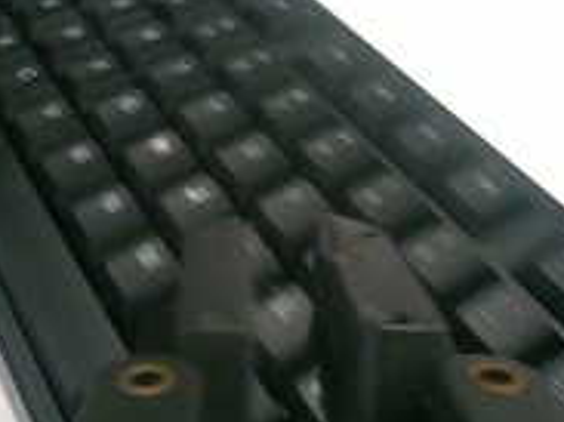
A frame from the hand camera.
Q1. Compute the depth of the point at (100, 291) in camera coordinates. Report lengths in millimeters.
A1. 149 mm, roughly.

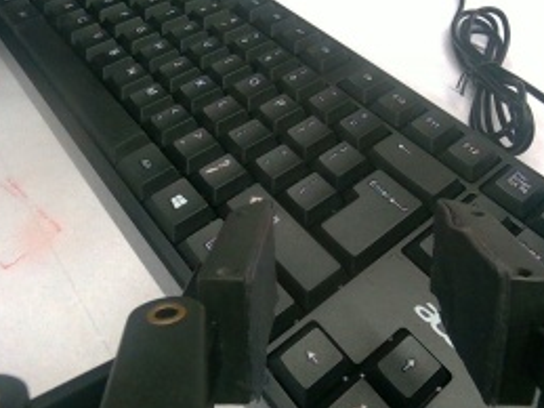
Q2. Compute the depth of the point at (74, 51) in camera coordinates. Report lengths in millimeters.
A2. 234 mm, roughly.

